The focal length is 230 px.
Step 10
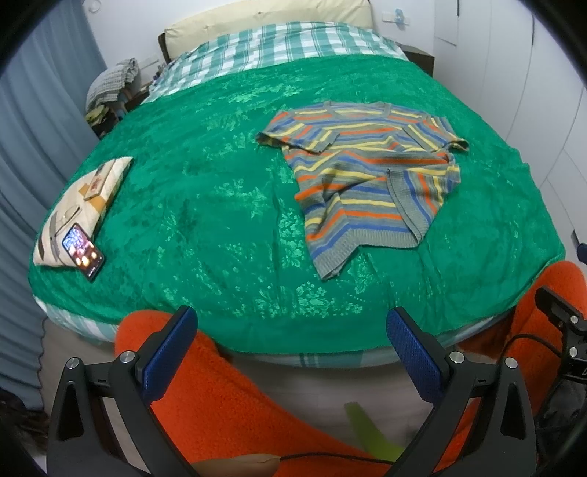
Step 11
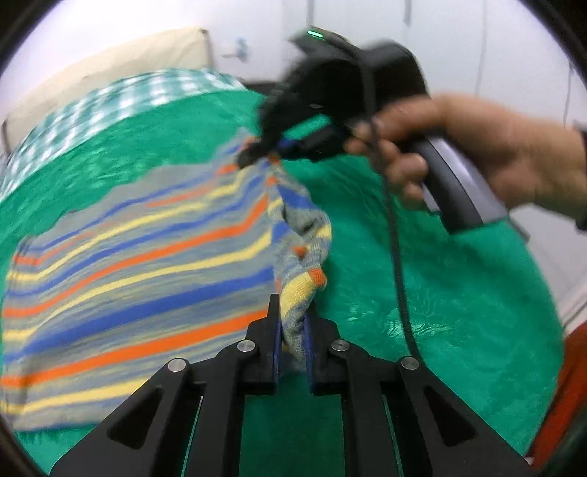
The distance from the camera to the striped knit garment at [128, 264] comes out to 15.0 cm.
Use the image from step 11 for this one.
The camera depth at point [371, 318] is 13.7 cm.
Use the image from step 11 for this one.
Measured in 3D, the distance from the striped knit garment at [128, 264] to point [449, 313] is 25.8 cm.
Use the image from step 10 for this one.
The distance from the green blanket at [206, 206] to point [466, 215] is 47.6 cm.
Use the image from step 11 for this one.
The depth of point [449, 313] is 13.8 cm.
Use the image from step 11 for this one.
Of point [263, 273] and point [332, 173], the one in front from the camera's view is point [263, 273].
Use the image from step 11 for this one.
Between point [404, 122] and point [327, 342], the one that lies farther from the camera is point [404, 122].
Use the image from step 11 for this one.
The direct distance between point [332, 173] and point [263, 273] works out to 15.5 cm.
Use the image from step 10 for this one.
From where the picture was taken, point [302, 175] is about 39.0 cm away.
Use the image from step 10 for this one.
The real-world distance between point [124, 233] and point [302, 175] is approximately 40.5 cm.
